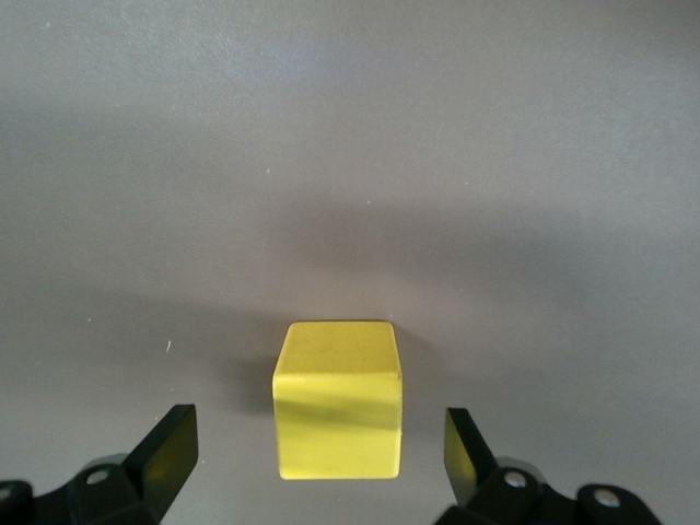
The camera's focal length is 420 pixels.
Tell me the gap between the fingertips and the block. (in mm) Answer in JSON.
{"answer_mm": 10}
